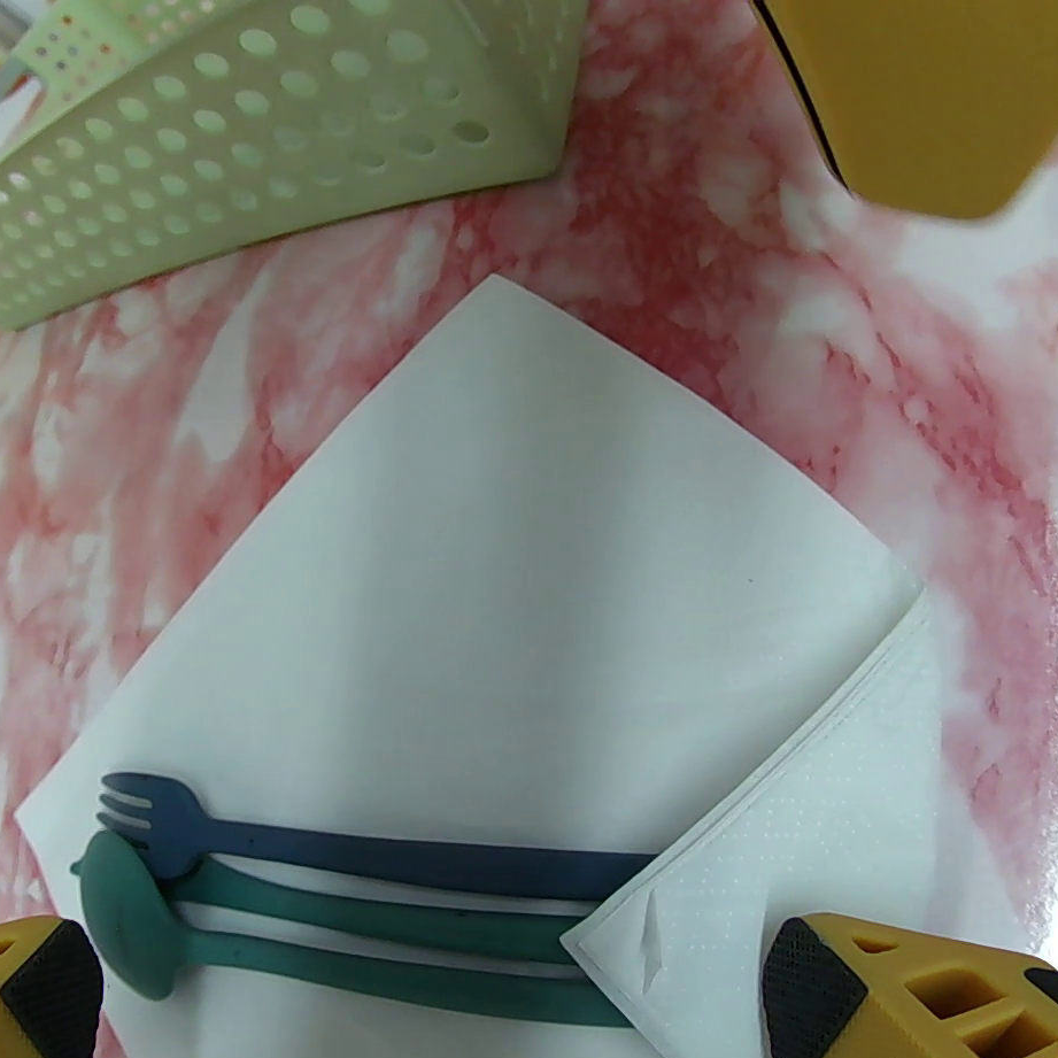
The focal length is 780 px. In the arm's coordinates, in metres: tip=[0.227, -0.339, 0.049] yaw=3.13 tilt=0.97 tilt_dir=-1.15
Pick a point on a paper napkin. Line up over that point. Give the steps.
Paper napkin: pixel (516, 573)
Where the gripper would land: (507, 930)
Gap right in the picture ≈ 0.003 m
Gap up in the picture ≈ 0.066 m
Picture right, in the arm's axes = (cos(yaw), sin(yaw)) = (cos(3.13), sin(3.13)) = (-1.000, 0.012)
Picture up, in the arm's axes = (-sin(yaw), cos(yaw)) = (-0.012, -1.000)
Move = gap right × picture right + gap up × picture up = 0.003 × (-1.000, 0.012) + 0.066 × (-0.012, -1.000) = (-0.004, -0.066) m
New position = tip + move = (0.227, -0.339) + (-0.004, -0.066) = (0.223, -0.405) m
Length of the move = √((-0.004)² + (-0.066)²) = 0.066 m
Already lined up (within 0.02 m)? 0.066 ≥ 0.02, so no
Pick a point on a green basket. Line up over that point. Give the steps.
Green basket: pixel (230, 149)
Where the gripper would land: (507, 930)
Gap right in the picture ≈ -0.049 m
Gap up in the picture ≈ 0.185 m
Picture right, in the arm's axes = (cos(yaw), sin(yaw)) = (cos(3.13), sin(3.13)) = (-1.000, 0.012)
Picture up, in the arm's axes = (-sin(yaw), cos(yaw)) = (-0.012, -1.000)
Move = gap right × picture right + gap up × picture up = -0.049 × (-1.000, 0.012) + 0.185 × (-0.012, -1.000) = (0.047, -0.186) m
New position = tip + move = (0.227, -0.339) + (0.047, -0.186) = (0.274, -0.525) m
Length of the move = √(0.047² + (-0.186)²) = 0.192 m
Already lined up (within 0.02 m)? 0.192 ≥ 0.02, so no
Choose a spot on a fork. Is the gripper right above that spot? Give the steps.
Fork: pixel (170, 823)
Where the gripper would land: (507, 930)
Gap right in the picture ≈ -0.070 m
Gap up in the picture ≈ 0.020 m
Picture right, in the arm's axes = (cos(yaw), sin(yaw)) = (cos(3.13), sin(3.13)) = (-1.000, 0.012)
Picture up, in the arm's axes = (-sin(yaw), cos(yaw)) = (-0.012, -1.000)
Move = gap right × picture right + gap up × picture up = -0.070 × (-1.000, 0.012) + 0.020 × (-0.012, -1.000) = (0.070, -0.021) m
New position = tip + move = (0.227, -0.339) + (0.070, -0.021) = (0.297, -0.360) m
Length of the move = √(0.070² + (-0.021)²) = 0.073 m
Lined up (within 0.02 m)? 0.073 ≥ 0.02, so no
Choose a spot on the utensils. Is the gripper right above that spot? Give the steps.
Utensils: pixel (400, 914)
Where the gripper would land: (507, 930)
Gap right in the picture ≈ -0.021 m
Gap up in the picture ≈ 0.003 m
Picture right, in the arm's axes = (cos(yaw), sin(yaw)) = (cos(3.13), sin(3.13)) = (-1.000, 0.012)
Picture up, in the arm's axes = (-sin(yaw), cos(yaw)) = (-0.012, -1.000)
Move = gap right × picture right + gap up × picture up = -0.021 × (-1.000, 0.012) + 0.003 × (-0.012, -1.000) = (0.021, -0.003) m
New position = tip + move = (0.227, -0.339) + (0.021, -0.003) = (0.248, -0.342) m
Length of the move = √(0.021² + (-0.003)²) = 0.021 m
Lined up (within 0.02 m)? 0.021 ≥ 0.02, so no
